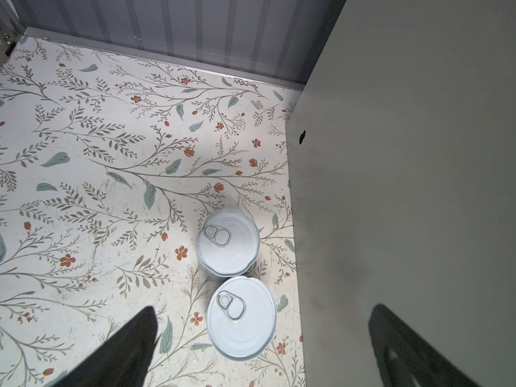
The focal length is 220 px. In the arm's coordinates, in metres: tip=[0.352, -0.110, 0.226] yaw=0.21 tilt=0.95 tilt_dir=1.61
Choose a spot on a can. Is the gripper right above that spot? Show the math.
Can: at (242, 307)
Where the gripper would land: (227, 314)
Gap right in the picture ≈ 0.016 m
Gap up in the picture ≈ 0.007 m
Picture right, in the arm's axes = (cos(yaw), sin(yaw)) = (cos(0.21), sin(0.21)) = (0.978, 0.208)
Picture up, in the arm's axes = (-sin(yaw), cos(yaw)) = (-0.208, 0.978)
Move = gap right * picture right + gap up * picture up = 0.016 * (0.978, 0.208) + 0.007 * (-0.208, 0.978) = (0.014, 0.010) m
New position = tip + move = (0.352, -0.110) + (0.014, 0.010) = (0.366, -0.100) m
Distance to move = sqrt(0.014^2 + 0.010^2) = 0.017 m
Lined up (within 0.02 m)? 0.017 < 0.02, so yes
